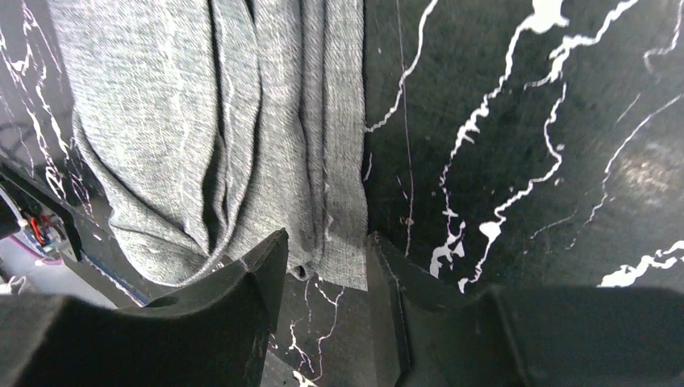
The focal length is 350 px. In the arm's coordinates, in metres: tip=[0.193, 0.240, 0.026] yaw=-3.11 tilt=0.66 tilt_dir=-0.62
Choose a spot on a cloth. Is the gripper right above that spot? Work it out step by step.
Cloth: at (217, 86)
Spot straight below the gripper: (338, 225)
Error right in the picture: about -0.054 m
Error up in the picture: about 0.058 m
Picture right, in the arm's axes = (cos(yaw), sin(yaw)) = (cos(-3.11), sin(-3.11)) = (-1.000, -0.032)
Picture up, in the arm's axes = (-sin(yaw), cos(yaw)) = (0.032, -1.000)
Move = error right * picture right + error up * picture up = -0.054 * (-1.000, -0.032) + 0.058 * (0.032, -1.000) = (0.056, -0.056) m
Target = tip + move = (0.193, 0.240) + (0.056, -0.056) = (0.249, 0.184) m
Length of the move = sqrt(0.056^2 + (-0.056)^2) = 0.079 m
Lined up (within 0.02 m)? 0.079 >= 0.02, so no
